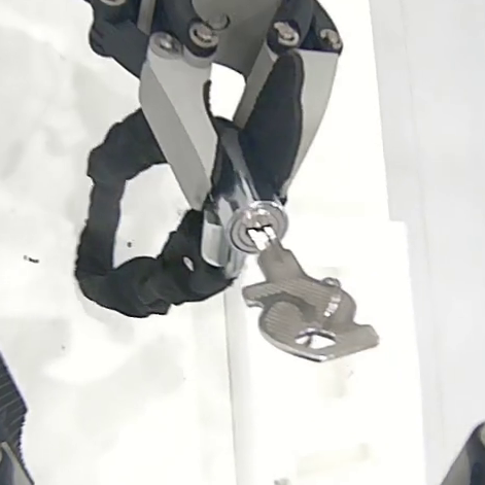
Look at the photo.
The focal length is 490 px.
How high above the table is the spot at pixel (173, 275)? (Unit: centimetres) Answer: 25.5
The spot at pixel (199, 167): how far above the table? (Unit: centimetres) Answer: 31.0
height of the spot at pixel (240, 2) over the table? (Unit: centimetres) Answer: 29.6
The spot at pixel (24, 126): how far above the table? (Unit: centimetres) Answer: 0.0
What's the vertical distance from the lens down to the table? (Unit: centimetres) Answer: 45.1
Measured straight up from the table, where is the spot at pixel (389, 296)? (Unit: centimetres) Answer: 3.6
